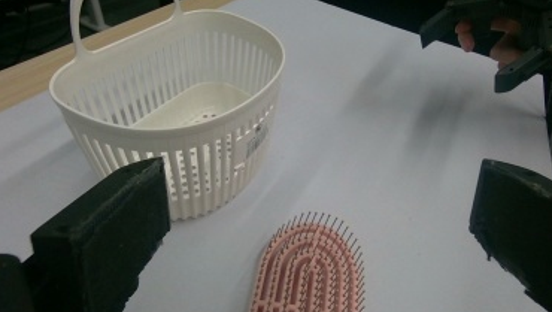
camera range to the spot at column 408, row 302 = 22.6 centimeters.
camera range to the spot at column 322, row 141 = 33.8 centimeters.
camera range to the spot at column 152, row 270 = 22.6 centimeters.
camera range to the spot at column 129, row 308 = 20.8 centimeters.
camera range to the spot at column 203, row 33 = 28.6 centimeters.
camera range to the spot at column 524, row 156 = 34.9 centimeters.
